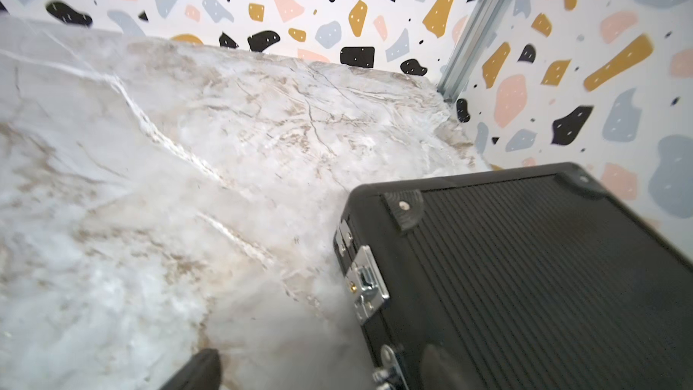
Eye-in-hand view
fingertip distance (the black case @ 535,317) = 9.6 centimetres.
